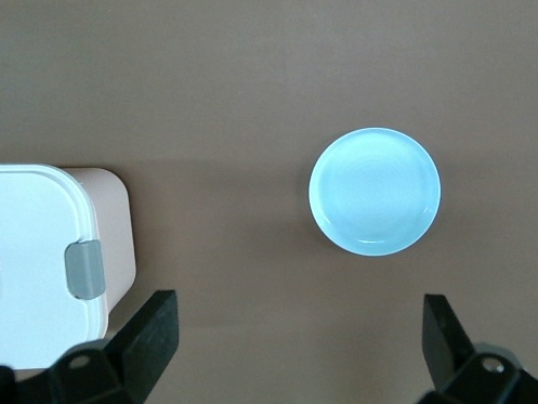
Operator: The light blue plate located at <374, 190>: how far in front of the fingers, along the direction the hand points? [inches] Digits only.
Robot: 17.3
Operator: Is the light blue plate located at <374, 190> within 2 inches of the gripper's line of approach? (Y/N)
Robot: N
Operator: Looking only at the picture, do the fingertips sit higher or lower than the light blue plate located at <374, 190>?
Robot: lower
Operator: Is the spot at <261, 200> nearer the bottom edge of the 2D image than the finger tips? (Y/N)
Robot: N
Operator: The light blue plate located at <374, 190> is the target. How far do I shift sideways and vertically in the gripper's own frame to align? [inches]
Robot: 3.0 to the right; 1.9 down
